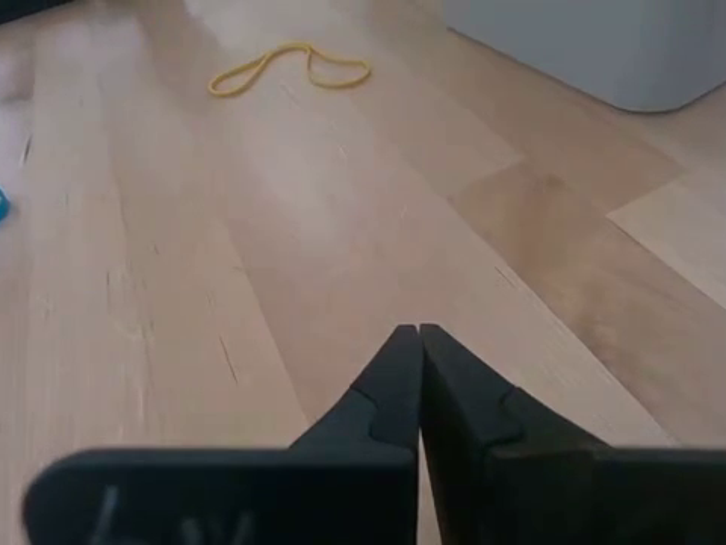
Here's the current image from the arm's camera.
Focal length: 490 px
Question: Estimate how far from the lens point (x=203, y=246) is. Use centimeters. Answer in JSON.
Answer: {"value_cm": 22.8}

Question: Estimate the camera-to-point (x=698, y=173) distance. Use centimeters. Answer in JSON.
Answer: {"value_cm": 20.5}

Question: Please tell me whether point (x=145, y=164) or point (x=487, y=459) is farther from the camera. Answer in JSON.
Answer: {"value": "point (x=145, y=164)"}

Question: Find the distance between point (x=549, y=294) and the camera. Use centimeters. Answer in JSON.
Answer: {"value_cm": 17.8}

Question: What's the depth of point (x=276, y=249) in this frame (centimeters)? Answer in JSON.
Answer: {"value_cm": 21.8}

